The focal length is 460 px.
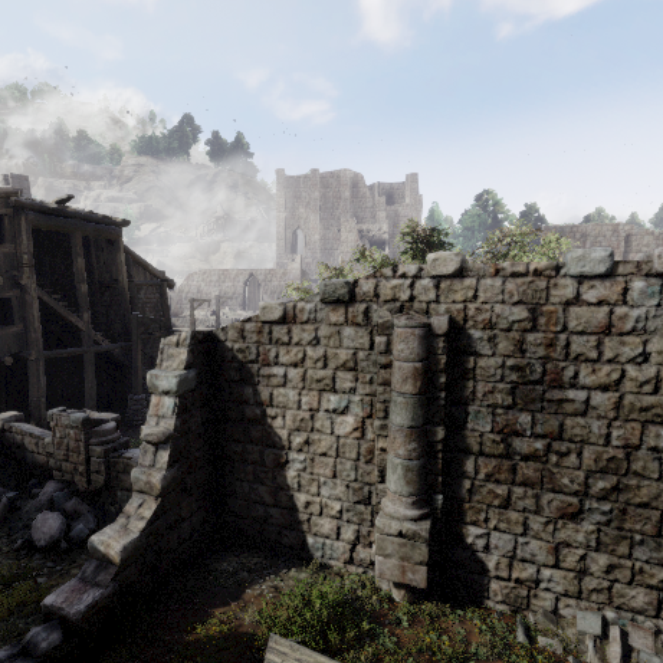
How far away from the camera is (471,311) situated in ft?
28.4

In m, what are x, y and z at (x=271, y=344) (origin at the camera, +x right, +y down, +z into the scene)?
(-1.36, 0.31, 10.10)

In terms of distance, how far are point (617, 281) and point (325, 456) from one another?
6263mm

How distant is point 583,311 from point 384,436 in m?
4.11

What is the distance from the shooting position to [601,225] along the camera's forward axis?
42.7m

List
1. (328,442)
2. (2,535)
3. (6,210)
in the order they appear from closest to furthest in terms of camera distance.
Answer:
(328,442)
(2,535)
(6,210)

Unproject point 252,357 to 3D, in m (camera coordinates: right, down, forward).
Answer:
(-1.81, 0.61, 10.29)

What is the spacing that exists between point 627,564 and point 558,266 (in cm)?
522

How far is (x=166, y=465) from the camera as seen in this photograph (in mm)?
9124

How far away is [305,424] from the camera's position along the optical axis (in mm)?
9993

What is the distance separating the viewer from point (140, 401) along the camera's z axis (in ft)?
63.4

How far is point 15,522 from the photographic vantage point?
11.1 metres

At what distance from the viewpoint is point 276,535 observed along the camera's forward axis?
10503 millimetres

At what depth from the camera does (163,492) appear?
8.98m

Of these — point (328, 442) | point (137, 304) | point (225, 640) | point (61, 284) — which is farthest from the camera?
point (137, 304)

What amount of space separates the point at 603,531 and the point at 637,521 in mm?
551

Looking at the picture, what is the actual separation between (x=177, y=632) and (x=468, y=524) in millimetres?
5737

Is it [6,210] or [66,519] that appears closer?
[66,519]

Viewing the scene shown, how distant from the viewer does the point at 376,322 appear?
9.27 metres

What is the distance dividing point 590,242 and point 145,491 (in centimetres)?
4466

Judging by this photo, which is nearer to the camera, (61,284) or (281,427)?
(281,427)

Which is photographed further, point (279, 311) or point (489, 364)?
point (279, 311)

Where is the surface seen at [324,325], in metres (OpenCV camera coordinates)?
(-0.17, -0.10, 9.64)
